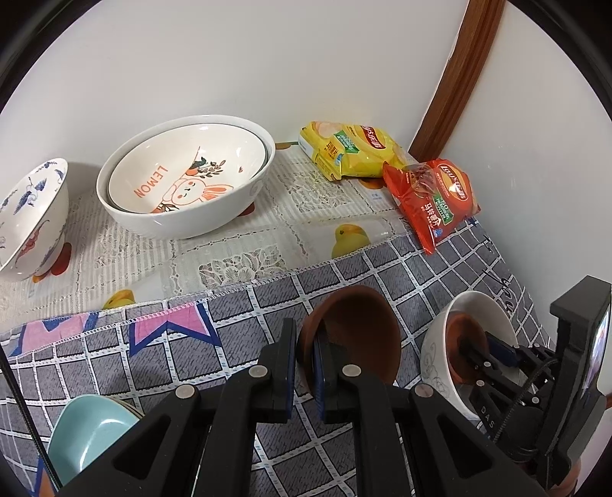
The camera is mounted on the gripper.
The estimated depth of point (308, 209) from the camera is 0.275 metres.
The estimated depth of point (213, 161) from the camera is 0.271 metres.
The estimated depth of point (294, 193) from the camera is 0.285 metres.
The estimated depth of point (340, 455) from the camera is 0.138 metres.
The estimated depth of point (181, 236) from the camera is 0.192 metres.
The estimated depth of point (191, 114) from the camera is 0.249 metres.
